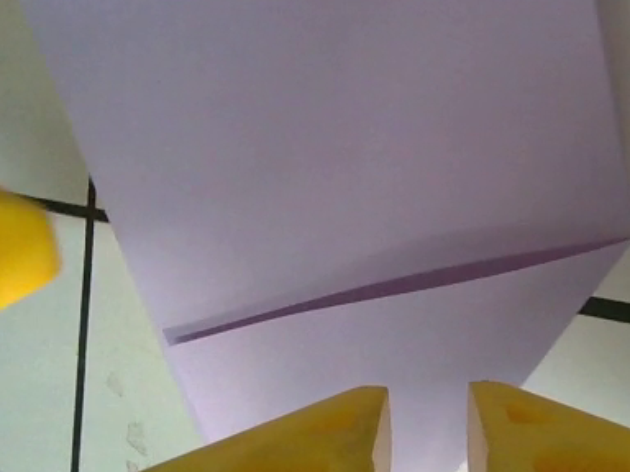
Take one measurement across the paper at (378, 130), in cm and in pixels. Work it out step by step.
Actual span ≈ 9.8 cm
Endpoints: (96, 180), (608, 90)
Span in pixels = sqrt((608 - 96)^2 + (180 - 90)^2) = 520 px
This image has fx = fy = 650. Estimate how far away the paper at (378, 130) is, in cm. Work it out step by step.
Depth = focal length * actual span / span in pixels = 650 * 9.8 / 520 = 12.3 cm
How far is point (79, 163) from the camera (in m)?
0.20
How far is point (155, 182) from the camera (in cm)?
12.2
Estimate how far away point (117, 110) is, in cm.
11.8
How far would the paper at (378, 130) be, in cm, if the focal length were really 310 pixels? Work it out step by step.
Depth = focal length * actual span / span in pixels = 310 * 9.8 / 520 = 5.8 cm
